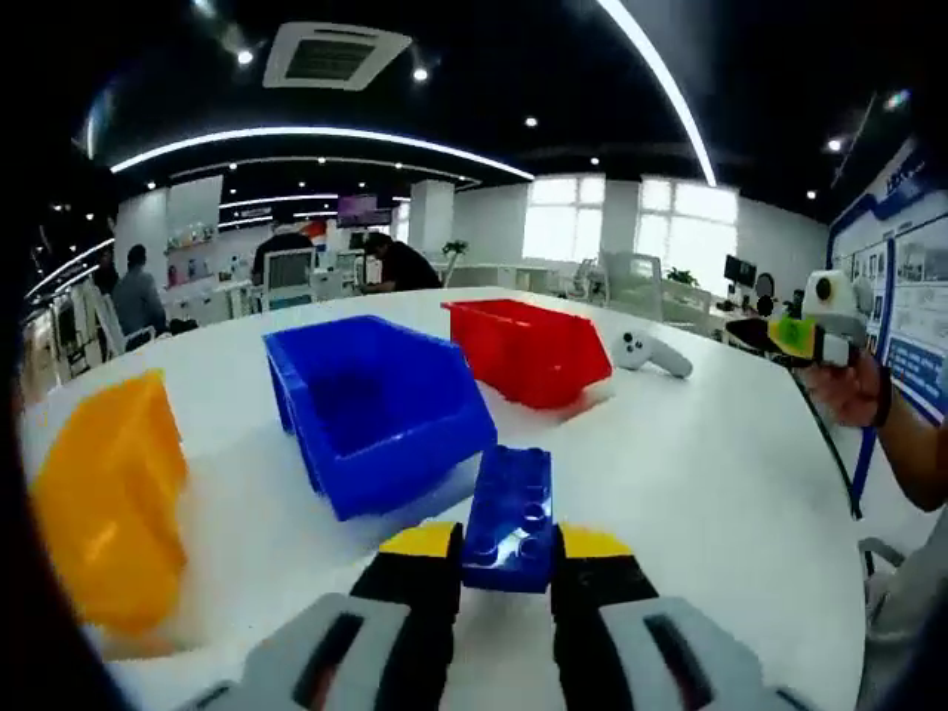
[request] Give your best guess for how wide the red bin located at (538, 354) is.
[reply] ~18.3 centimetres.
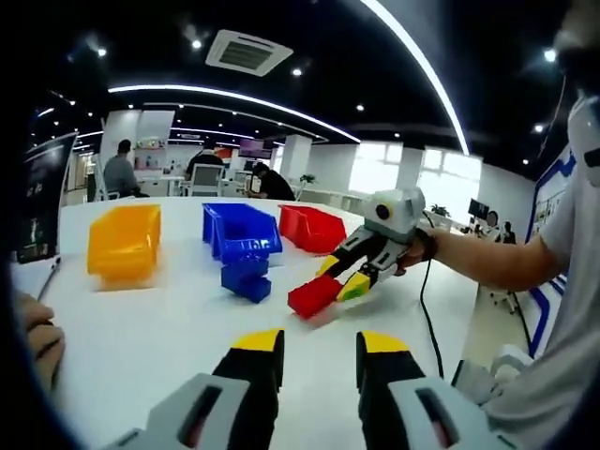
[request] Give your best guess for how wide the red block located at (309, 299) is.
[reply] ~3.5 centimetres.
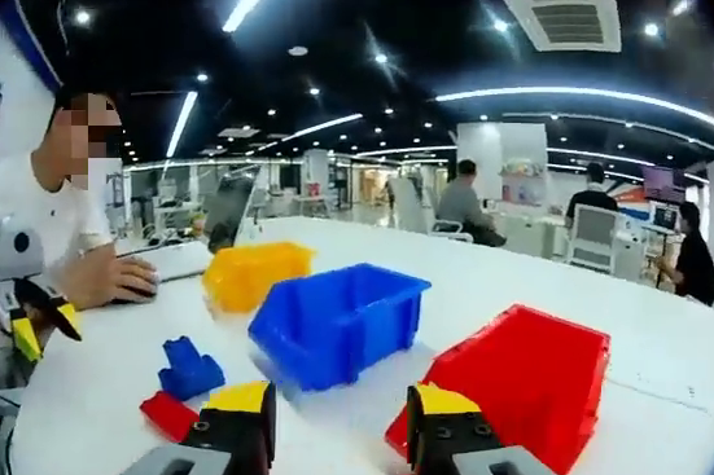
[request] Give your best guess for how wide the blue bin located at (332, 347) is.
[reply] ~17.0 centimetres.
